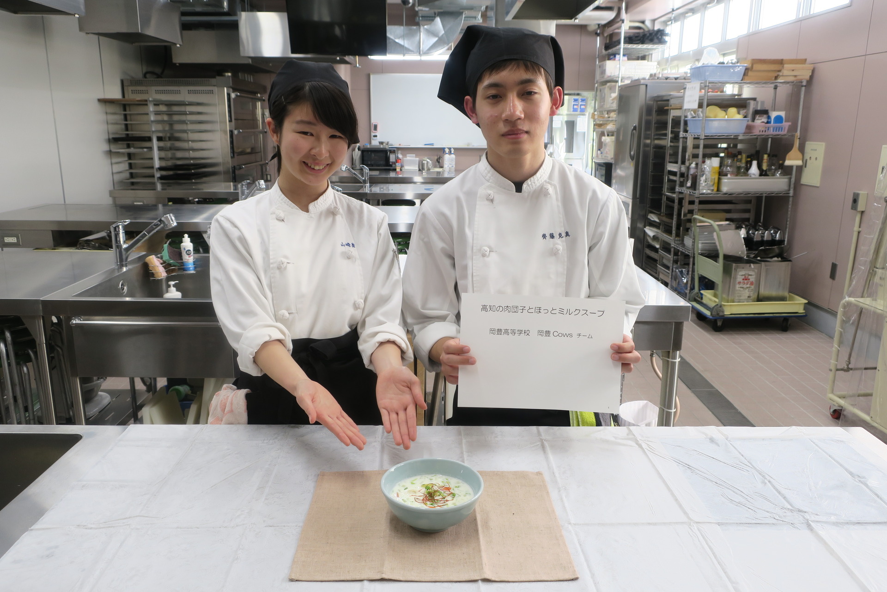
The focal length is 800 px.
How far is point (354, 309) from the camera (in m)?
1.572
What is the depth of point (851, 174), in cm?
385.5
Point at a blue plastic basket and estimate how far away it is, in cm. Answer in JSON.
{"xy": [718, 73], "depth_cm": 421.1}
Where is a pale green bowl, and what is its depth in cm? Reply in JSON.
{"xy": [431, 513], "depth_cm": 109.4}
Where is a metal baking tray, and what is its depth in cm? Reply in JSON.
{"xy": [754, 184], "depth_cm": 436.1}
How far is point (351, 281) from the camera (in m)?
1.565
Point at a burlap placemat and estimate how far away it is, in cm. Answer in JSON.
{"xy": [443, 556], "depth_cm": 110.0}
